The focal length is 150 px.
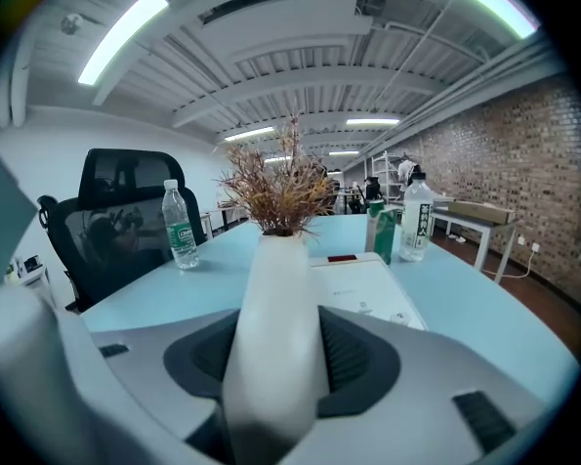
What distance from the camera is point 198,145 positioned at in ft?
9.754

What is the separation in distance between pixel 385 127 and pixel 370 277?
5.607 metres

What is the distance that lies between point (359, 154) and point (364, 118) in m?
1.982

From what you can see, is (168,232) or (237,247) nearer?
(168,232)

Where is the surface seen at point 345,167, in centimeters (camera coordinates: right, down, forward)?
(199.0, -234.2, 494.7)

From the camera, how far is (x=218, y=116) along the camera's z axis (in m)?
2.631

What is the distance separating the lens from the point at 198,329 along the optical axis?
6.4cm

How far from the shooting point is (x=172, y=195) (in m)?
0.305

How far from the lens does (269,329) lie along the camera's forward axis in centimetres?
8.5

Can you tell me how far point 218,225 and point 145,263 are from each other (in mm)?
3721

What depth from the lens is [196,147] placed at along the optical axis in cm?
292.5

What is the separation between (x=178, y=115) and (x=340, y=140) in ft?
15.239

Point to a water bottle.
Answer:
(179,228)

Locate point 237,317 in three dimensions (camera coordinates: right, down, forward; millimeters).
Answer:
(-38, 61, 94)

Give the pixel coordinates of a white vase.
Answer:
(274, 296)

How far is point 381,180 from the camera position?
13.761 feet

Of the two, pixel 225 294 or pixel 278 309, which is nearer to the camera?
pixel 278 309

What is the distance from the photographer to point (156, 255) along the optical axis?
1.182ft

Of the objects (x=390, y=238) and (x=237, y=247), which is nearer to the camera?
(x=390, y=238)

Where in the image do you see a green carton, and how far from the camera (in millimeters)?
(381,233), 246 millimeters
